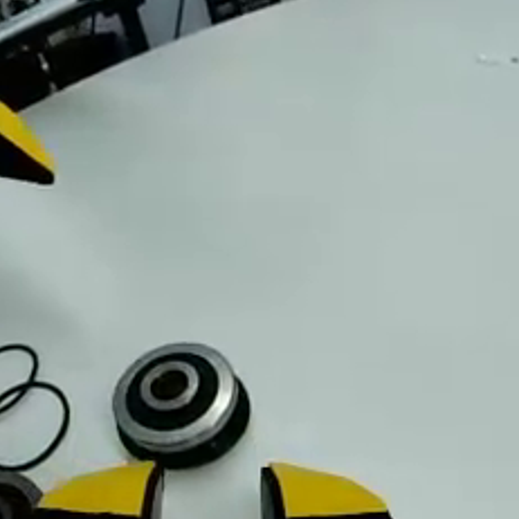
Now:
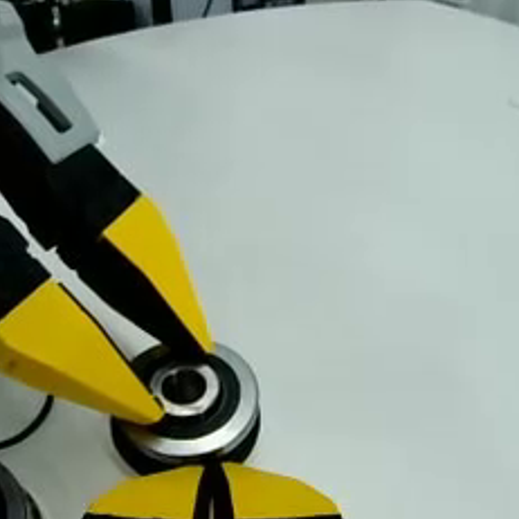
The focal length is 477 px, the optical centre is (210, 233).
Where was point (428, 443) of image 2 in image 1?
[407, 405]
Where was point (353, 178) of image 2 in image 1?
[324, 169]
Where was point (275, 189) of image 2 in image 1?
[250, 195]
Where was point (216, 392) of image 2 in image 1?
[197, 385]
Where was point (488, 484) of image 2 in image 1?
[472, 435]
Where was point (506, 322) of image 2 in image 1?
[481, 277]
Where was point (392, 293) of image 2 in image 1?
[365, 270]
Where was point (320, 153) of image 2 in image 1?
[291, 152]
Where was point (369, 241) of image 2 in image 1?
[341, 226]
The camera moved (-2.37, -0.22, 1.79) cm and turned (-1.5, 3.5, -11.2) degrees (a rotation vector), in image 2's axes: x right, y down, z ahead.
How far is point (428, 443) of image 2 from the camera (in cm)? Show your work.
Same point in image 1: (407, 405)
Lens distortion: too large to triangulate
Depth ≈ 13.0 cm
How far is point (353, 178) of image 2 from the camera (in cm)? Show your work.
Same point in image 1: (324, 169)
Lens distortion: too large to triangulate
Depth ≈ 26.4 cm
